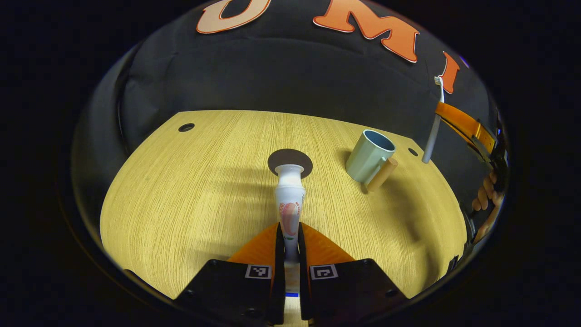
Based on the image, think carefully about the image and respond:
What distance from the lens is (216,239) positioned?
161 mm

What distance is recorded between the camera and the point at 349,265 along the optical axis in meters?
0.063

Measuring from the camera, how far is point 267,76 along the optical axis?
41.0 centimetres

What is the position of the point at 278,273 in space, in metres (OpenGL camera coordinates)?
(-0.007, -0.073, -0.064)

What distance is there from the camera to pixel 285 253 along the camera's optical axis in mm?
100

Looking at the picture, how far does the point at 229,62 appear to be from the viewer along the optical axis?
34.5cm

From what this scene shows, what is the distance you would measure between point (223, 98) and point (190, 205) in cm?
46.8

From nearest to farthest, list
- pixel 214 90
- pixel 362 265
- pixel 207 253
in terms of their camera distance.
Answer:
1. pixel 362 265
2. pixel 207 253
3. pixel 214 90

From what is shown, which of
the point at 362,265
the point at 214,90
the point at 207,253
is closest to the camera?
the point at 362,265

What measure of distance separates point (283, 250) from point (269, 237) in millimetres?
24

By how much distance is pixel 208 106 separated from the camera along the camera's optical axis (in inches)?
18.74

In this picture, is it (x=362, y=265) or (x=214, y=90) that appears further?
(x=214, y=90)

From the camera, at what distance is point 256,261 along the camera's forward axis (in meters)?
0.076

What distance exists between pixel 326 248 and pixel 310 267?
31 mm

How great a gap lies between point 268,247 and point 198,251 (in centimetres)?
14.1

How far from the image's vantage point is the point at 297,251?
102 millimetres

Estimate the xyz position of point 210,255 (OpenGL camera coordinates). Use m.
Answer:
(-0.111, -0.141, -0.142)

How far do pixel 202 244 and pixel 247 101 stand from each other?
0.525 m

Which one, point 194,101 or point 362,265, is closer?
point 362,265

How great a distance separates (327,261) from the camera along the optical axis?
7.6 centimetres

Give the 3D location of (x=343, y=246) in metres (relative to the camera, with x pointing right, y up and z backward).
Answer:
(0.083, -0.142, -0.183)

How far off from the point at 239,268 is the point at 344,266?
63 millimetres
